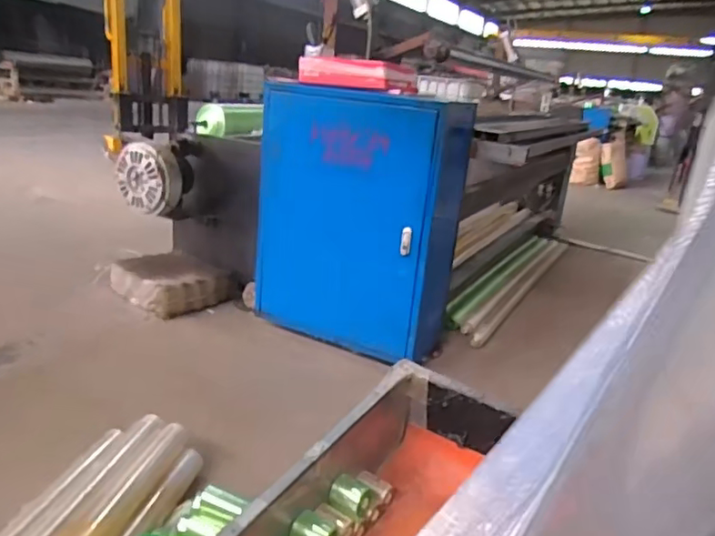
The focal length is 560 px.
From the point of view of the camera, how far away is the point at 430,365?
2037 millimetres

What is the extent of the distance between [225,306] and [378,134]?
109.4cm

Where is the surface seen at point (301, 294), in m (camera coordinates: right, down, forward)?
(-0.206, 0.097, 2.075)

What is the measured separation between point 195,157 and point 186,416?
1.289 meters

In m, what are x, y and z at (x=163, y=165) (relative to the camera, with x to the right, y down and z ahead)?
(-0.738, -0.391, 2.143)

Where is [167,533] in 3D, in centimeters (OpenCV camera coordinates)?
(-36.4, 51.0, 108.8)

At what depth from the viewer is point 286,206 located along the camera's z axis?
1.959 m

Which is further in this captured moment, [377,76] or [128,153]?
[128,153]

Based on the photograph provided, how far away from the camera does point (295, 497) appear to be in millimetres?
1043

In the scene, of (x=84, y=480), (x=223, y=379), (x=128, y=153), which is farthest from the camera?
(x=128, y=153)

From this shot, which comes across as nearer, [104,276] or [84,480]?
[84,480]

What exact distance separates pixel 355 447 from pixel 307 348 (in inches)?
34.30

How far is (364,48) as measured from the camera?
198.1 centimetres

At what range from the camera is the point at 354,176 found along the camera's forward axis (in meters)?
1.816

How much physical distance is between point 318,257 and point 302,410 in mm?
533

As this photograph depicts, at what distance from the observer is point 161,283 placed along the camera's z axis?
2196mm

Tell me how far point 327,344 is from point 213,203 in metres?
0.997

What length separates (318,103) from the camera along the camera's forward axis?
1759mm

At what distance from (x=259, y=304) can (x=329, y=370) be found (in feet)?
1.437

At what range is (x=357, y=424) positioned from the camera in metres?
1.159

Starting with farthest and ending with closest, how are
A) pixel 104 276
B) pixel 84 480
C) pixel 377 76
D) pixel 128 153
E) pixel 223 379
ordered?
pixel 104 276 → pixel 128 153 → pixel 223 379 → pixel 377 76 → pixel 84 480

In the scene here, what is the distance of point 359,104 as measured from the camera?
5.613 ft

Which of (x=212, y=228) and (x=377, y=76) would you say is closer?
(x=377, y=76)
